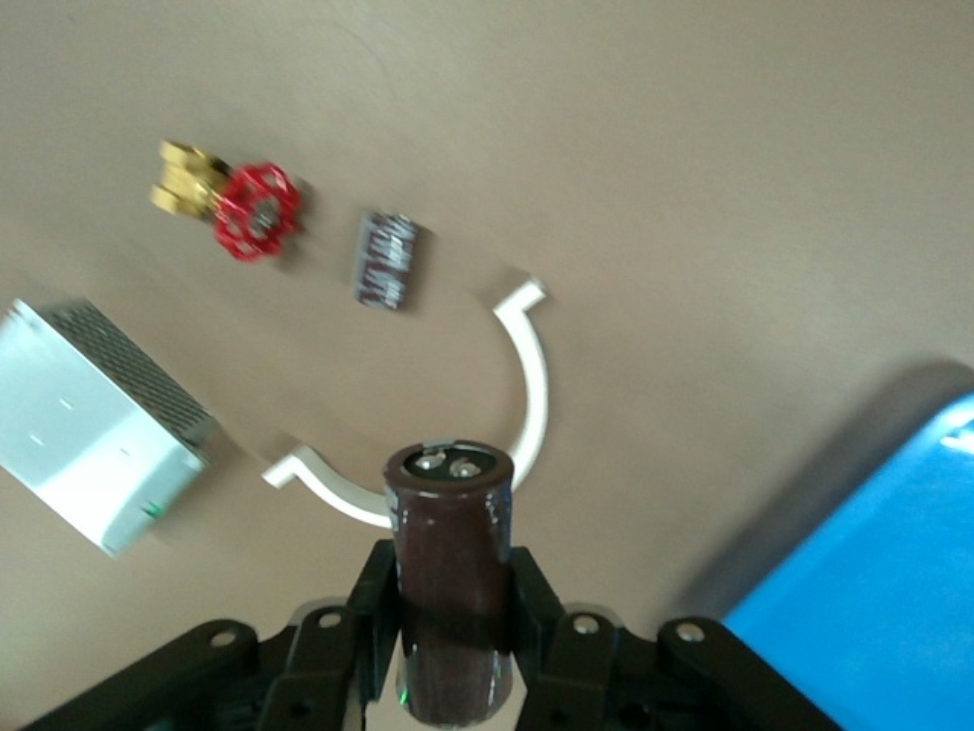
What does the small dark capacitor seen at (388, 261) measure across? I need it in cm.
Something like 2.9cm.

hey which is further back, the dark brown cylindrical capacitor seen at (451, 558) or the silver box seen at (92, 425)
Looks like the silver box.

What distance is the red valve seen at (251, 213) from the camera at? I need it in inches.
Depth: 11.5in.

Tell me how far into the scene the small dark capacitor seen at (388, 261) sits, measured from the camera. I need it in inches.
Roughly 12.1in.

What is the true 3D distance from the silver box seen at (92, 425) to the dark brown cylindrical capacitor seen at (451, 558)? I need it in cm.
approx 30.4cm

